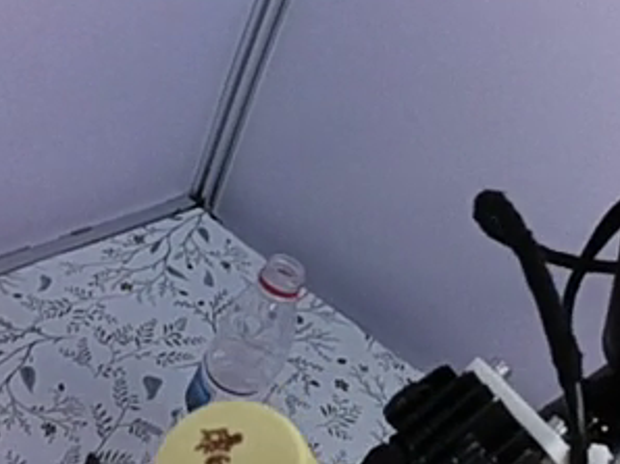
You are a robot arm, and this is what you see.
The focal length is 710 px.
The point at (5, 125) and the point at (192, 433): which one is nearer to the camera?
The closer one is the point at (192, 433).
Is the point at (150, 36) further back in the scene than the point at (229, 130)? True or false?
False
Find the distance between the point at (610, 65) and the camera.
Approximately 0.670 metres.
